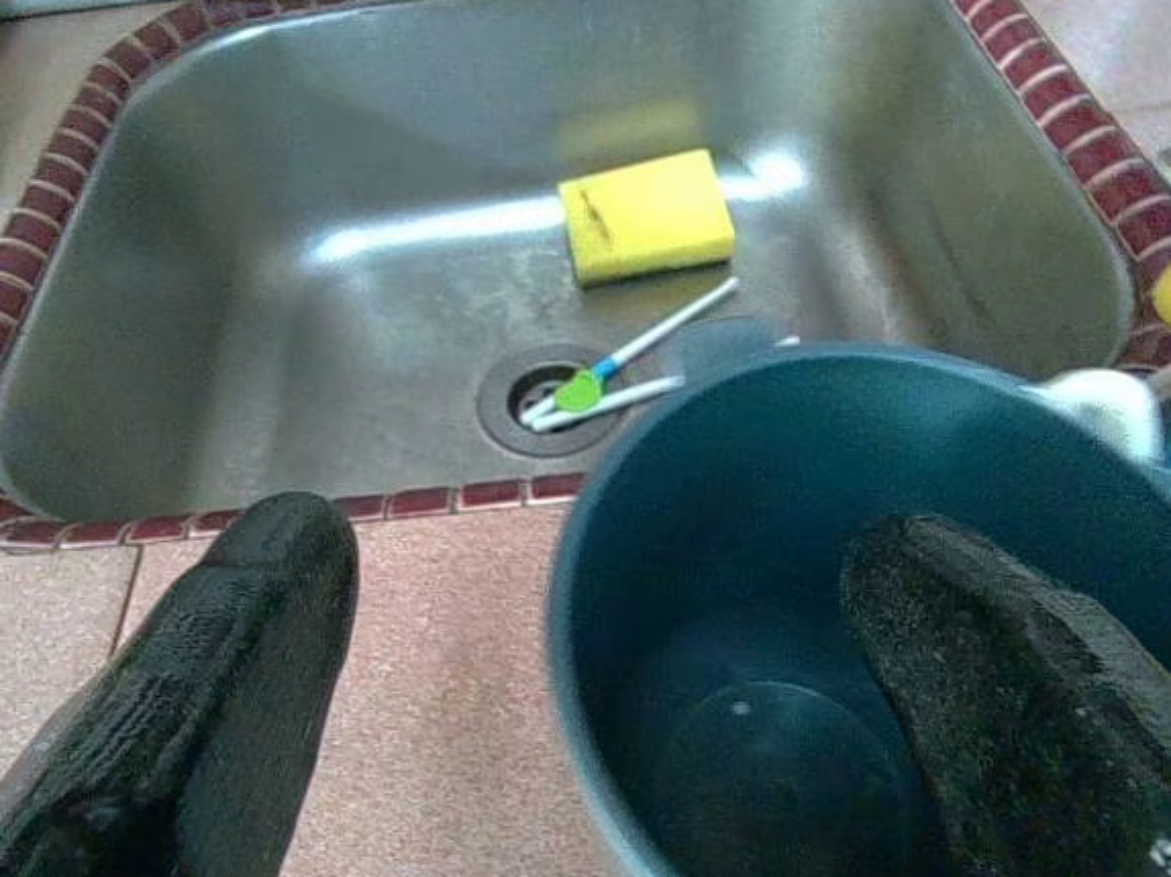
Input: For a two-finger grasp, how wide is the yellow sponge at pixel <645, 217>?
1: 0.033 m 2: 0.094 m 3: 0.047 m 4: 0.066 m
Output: 2
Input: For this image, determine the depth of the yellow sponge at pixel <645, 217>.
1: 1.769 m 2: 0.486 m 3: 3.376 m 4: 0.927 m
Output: 2
